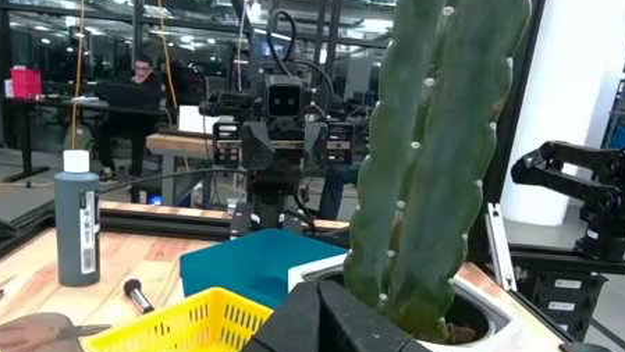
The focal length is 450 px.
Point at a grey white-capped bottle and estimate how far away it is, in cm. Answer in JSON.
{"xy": [77, 187], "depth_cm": 53.0}
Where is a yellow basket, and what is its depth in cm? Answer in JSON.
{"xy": [167, 351], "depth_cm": 41.1}
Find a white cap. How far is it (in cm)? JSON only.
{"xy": [74, 156], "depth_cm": 53.3}
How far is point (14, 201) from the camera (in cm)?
377.0
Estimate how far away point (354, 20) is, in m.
4.694
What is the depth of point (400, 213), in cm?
24.3
